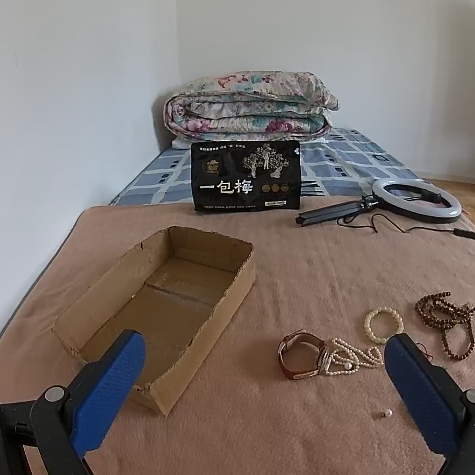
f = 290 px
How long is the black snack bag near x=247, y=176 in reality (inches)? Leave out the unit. 9.2
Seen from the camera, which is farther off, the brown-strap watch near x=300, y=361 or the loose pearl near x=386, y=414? brown-strap watch
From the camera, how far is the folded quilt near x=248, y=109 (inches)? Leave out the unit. 43.7
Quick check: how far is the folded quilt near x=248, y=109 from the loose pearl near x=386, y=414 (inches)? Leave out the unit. 46.2
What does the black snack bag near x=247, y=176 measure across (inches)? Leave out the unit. 6.0
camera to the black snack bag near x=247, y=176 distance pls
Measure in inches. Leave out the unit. 23.7
